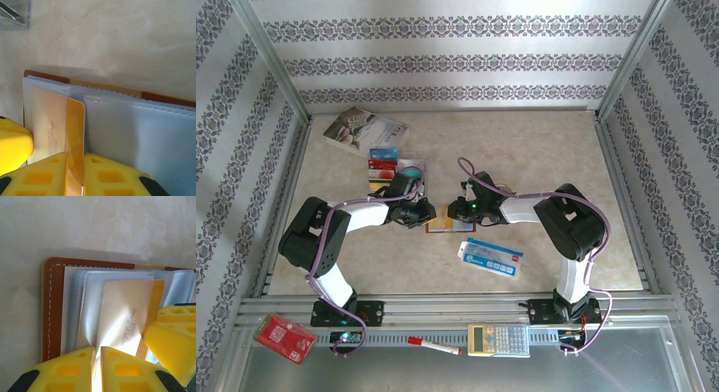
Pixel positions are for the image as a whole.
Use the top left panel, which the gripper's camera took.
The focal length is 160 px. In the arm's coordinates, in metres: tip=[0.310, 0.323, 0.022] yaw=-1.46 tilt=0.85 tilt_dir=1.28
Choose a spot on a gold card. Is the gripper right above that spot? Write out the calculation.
Gold card: at (75, 123)
Going straight down, the gripper lands at: (76, 160)
Error right in the picture: about 0.002 m
Error up in the picture: about 0.023 m
Picture right, in the arm's axes = (cos(yaw), sin(yaw)) = (cos(-1.46), sin(-1.46)) = (0.111, -0.994)
Picture up, in the arm's axes = (-sin(yaw), cos(yaw)) = (0.994, 0.111)
Move = error right * picture right + error up * picture up = 0.002 * (0.111, -0.994) + 0.023 * (0.994, 0.111) = (0.023, 0.001) m
New position = tip + move = (0.310, 0.323) + (0.023, 0.001) = (0.333, 0.324) m
Distance to move = sqrt(0.023^2 + 0.001^2) = 0.023 m
Lined up (within 0.02 m)? 0.023 >= 0.02, so no
